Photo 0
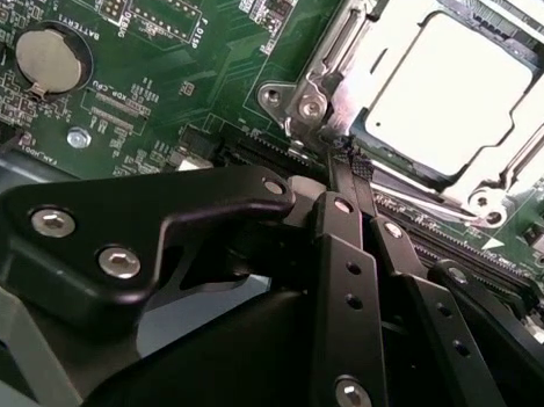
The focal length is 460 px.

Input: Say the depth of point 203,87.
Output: Approximately 6.0 in.
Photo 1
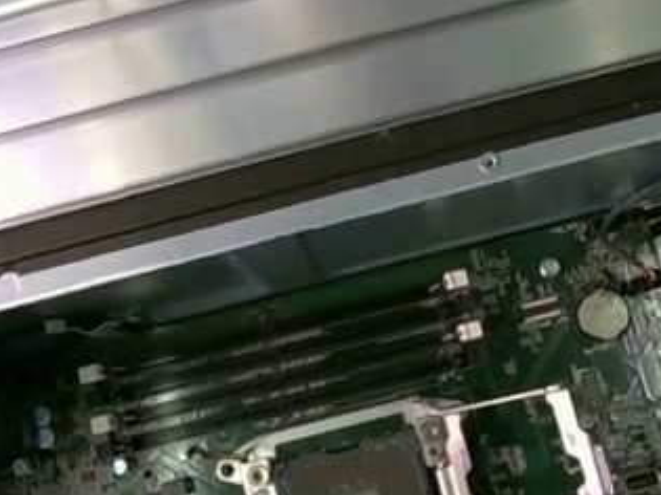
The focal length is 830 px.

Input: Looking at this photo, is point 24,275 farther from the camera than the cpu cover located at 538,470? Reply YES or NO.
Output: NO.
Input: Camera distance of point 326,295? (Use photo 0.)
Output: Approximately 3.2 in.
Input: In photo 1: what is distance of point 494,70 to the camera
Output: Approximately 14.6 in.
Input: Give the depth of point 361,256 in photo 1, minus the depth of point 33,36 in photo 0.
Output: 6.7 in.
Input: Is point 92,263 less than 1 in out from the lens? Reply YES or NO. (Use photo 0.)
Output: NO.
